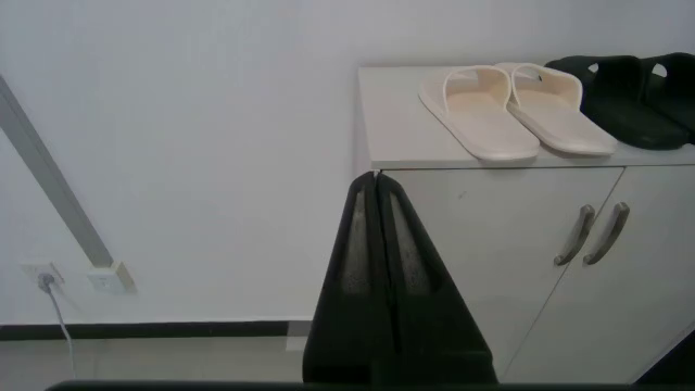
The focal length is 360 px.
1. For point (91, 352) and point (460, 139), how much farther from the camera is the first? Roughly is fine. Answer in a sentence.
From the viewpoint, point (91, 352) is farther than point (460, 139) by approximately 0.58 metres.
2. Point (679, 126) is it farther from camera than point (674, 36)?
nope
3. Quick check: how far is point (198, 128) from point (272, 138)? Roughly is fine. Answer in a sentence.
A string stretched from point (198, 128) to point (272, 138) would measure 0.13 metres.
4. I want to know how far point (561, 38) is from point (674, 36). Roughly is fine. Answer in a sentence.
Point (561, 38) and point (674, 36) sit about 0.20 metres from each other.
5. In the actual world, point (679, 126) is how far from point (460, 139)? Roughly is fine. Answer in a sentence.
The distance from point (679, 126) to point (460, 139) is 0.25 metres.
6. How far does the camera sit from point (198, 128)? Roughly is fine. Answer in a sentence.
Point (198, 128) has a depth from the camera of 0.61 metres.
7. Please tell me the depth of point (272, 138) as seen from the camera. Roughly is fine. Answer in a sentence.
Point (272, 138) appears at a camera distance of 0.62 metres.
